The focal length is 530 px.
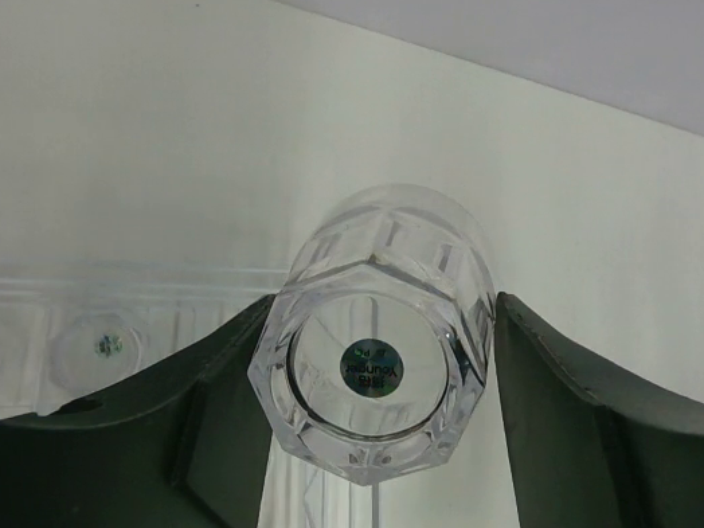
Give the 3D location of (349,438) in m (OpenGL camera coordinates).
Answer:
(0.000, -0.039, -0.119)

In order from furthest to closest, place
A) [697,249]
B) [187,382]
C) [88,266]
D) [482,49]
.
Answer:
[697,249] > [482,49] > [88,266] > [187,382]

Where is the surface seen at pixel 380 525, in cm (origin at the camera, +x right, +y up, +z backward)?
(2.3, -20.3, -41.2)

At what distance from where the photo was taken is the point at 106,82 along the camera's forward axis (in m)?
0.39

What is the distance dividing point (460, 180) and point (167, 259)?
0.26 metres

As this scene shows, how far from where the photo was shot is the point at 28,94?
1.227ft

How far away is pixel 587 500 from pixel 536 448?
27 mm

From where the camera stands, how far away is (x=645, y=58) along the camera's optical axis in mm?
465

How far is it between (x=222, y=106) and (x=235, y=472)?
14.25 inches

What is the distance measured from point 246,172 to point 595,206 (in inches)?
14.17

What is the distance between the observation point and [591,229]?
528 mm

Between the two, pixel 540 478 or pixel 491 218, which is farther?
pixel 491 218

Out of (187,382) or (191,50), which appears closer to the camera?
(187,382)

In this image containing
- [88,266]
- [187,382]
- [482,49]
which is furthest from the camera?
[482,49]

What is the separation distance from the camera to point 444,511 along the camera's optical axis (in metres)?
0.43

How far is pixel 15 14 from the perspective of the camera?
0.38m

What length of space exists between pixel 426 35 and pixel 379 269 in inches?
16.63

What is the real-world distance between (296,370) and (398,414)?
25mm

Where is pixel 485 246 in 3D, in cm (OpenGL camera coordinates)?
(12.5, 1.6, -48.2)

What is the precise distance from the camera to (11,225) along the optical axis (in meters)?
0.36

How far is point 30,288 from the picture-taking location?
0.36 meters

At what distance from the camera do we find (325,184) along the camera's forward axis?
1.437 ft

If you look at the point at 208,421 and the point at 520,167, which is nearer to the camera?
the point at 208,421
